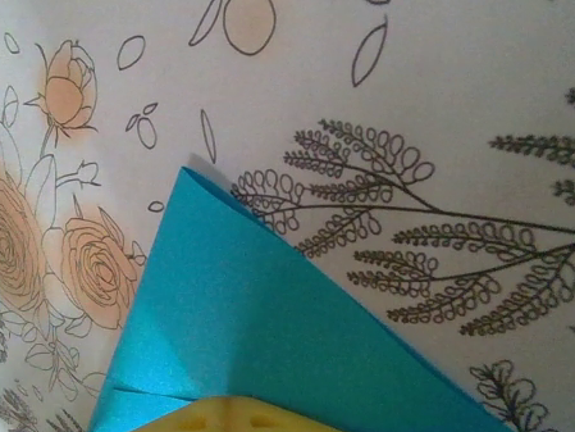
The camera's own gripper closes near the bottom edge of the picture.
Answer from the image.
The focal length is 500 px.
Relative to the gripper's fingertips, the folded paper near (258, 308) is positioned 0 inches right, 1 inch up and 0 inches back.
